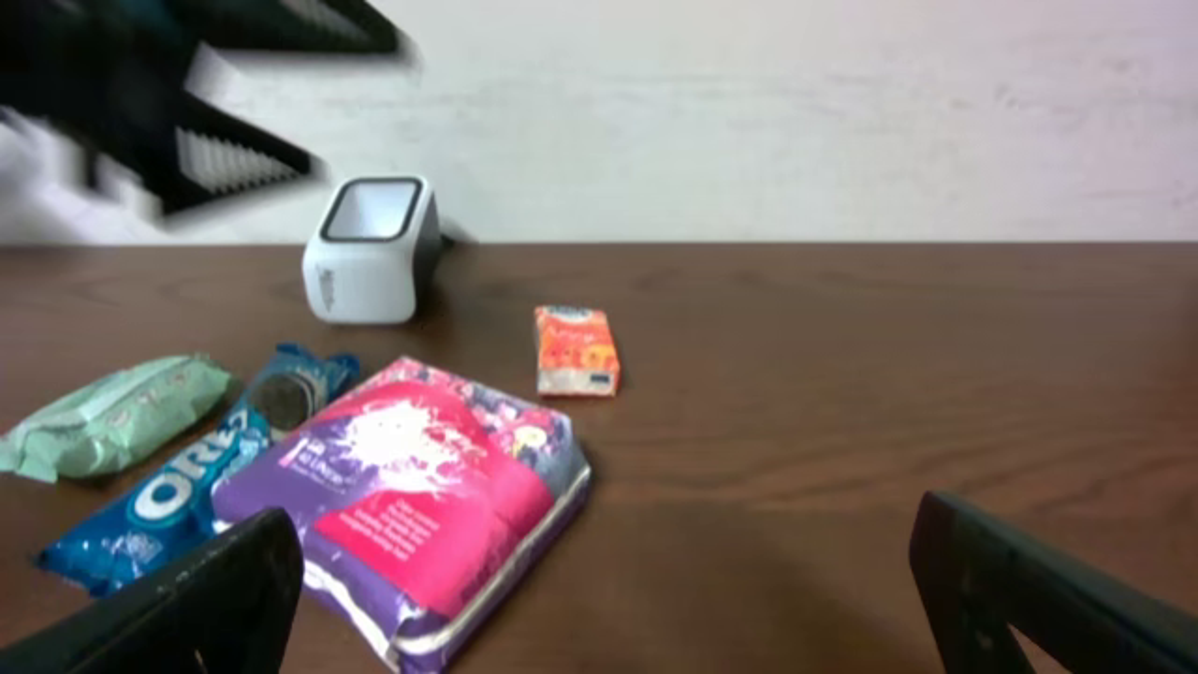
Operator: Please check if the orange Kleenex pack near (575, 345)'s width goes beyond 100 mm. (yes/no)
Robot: no
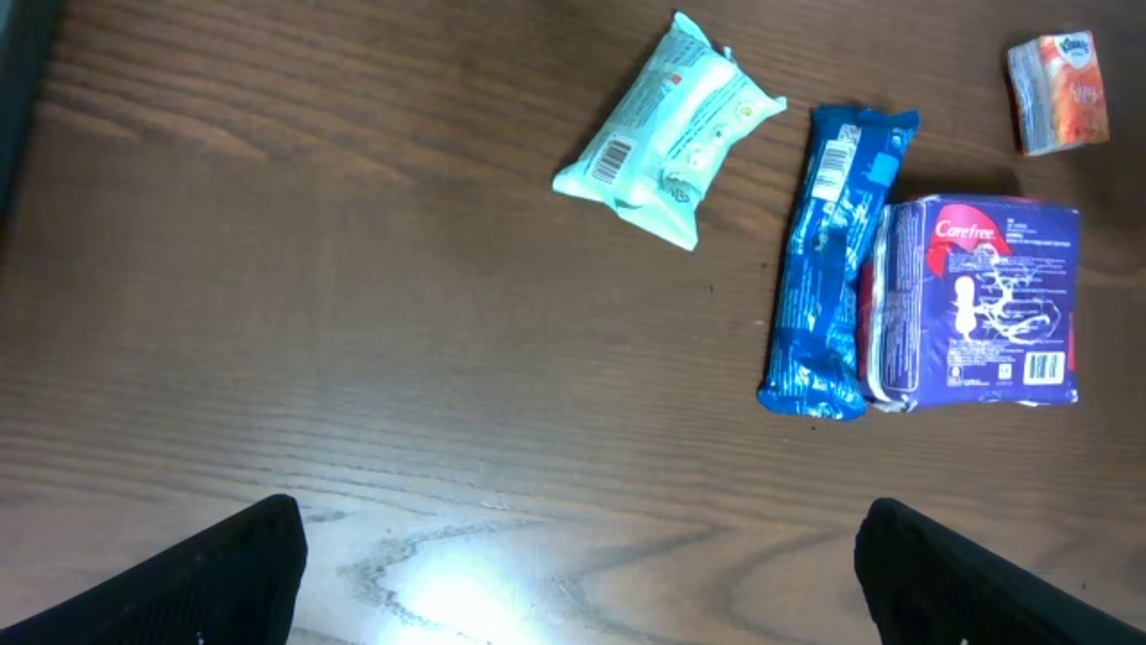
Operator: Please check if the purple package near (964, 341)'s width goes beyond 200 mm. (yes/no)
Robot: no
